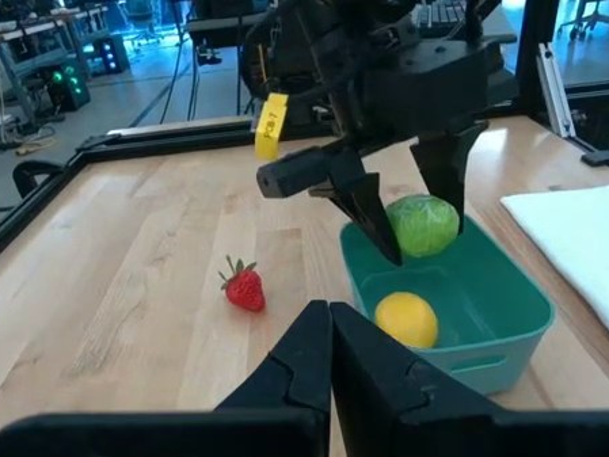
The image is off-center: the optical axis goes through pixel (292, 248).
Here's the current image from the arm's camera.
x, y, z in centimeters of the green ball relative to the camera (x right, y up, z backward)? [8.6, 2.1, -29.0]
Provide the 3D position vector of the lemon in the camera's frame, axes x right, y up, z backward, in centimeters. [7.3, -4.5, -28.4]
